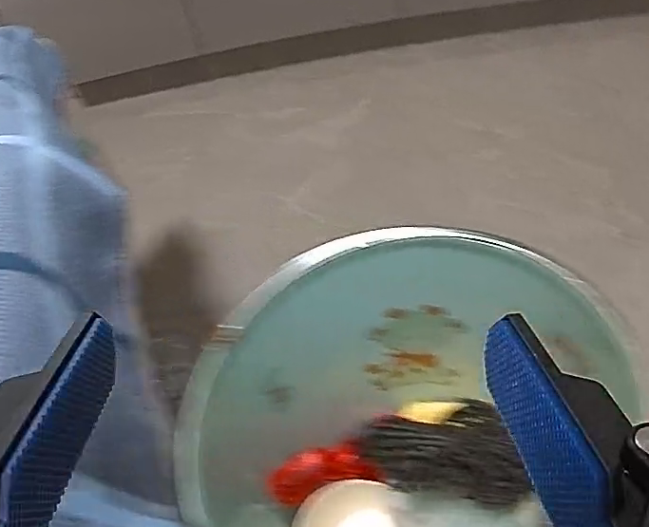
Are the camera and the spot at pixel (504, 381) separated by more than 4.5 centimetres?
yes
For this image, determine the depth of the spot at pixel (282, 159). Round it. Write numbers in words.
one hundred one centimetres
What's the range from the camera to the spot at pixel (239, 99)? Round it. Write numbers in words.
one hundred sixteen centimetres
Depth of the spot at pixel (239, 24) from the viewer? Round it. Write numbers in words.
one hundred eleven centimetres
What's the range from the camera to the spot at pixel (283, 24)? Round it. Write numbers in words.
one hundred twelve centimetres
i need the depth for the spot at pixel (505, 47)
Round it. Write numbers in words.
one hundred thirteen centimetres
